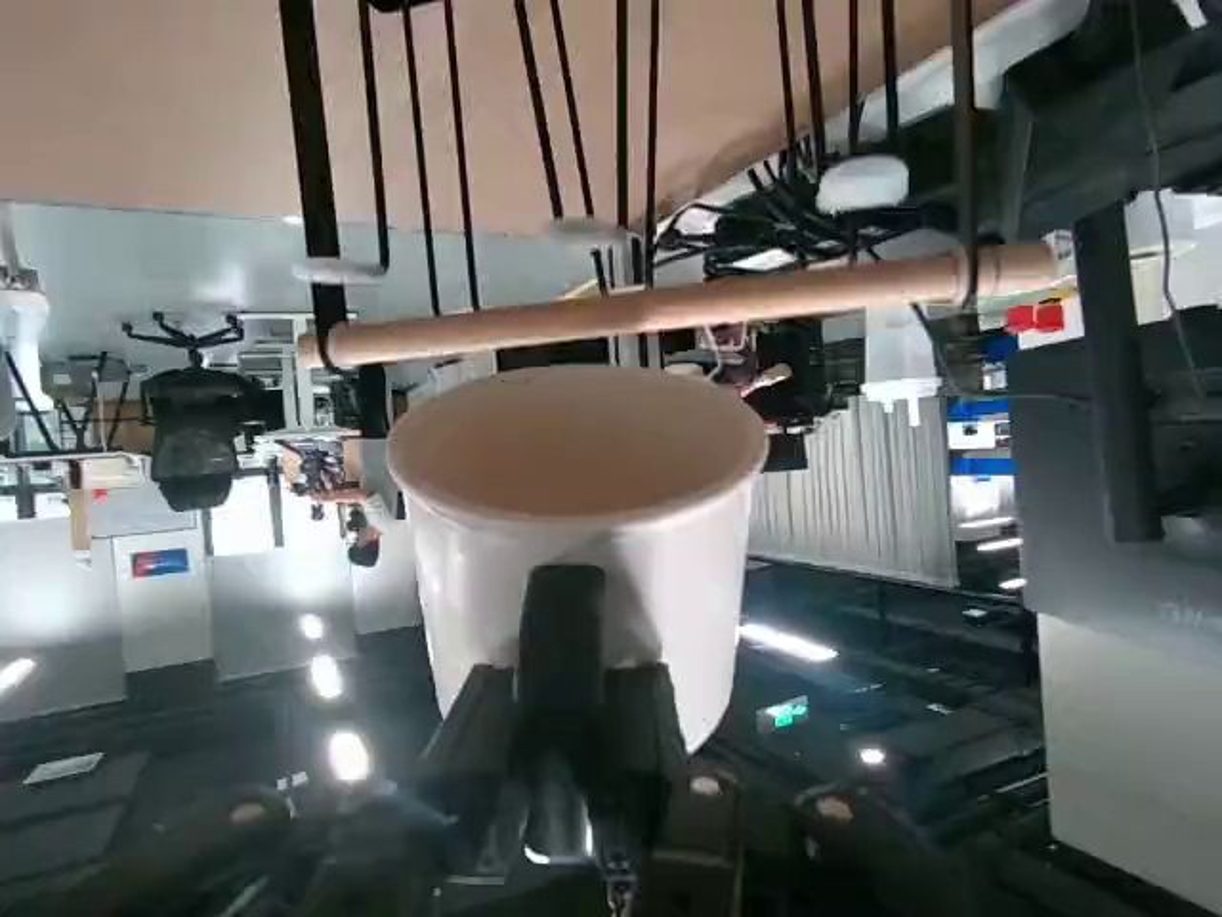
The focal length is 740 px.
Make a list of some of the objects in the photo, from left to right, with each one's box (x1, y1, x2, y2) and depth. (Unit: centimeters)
black office chair: [122, 313, 262, 512]; 471.1 cm
black wire rack: [279, 0, 980, 369]; 61.6 cm
wooden rod: [328, 243, 1056, 367]; 21.5 cm
green exit sign: [758, 695, 810, 732]; 430.5 cm

